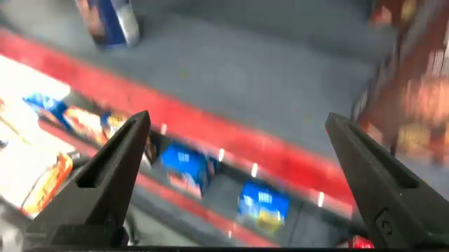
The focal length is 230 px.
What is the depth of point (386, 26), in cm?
30.7
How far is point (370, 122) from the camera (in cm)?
18.9
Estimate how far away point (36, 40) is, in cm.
30.8
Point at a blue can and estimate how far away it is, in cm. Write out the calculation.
Location: (109, 20)
Edges: (85, 23), (137, 23)
Span in pixels = 137 − 85 = 52 px
Physical span ≈ 5.9 cm
Depth = focal length × physical span / span in pixels = 230 × 5.9 / 52 = 26.1 cm
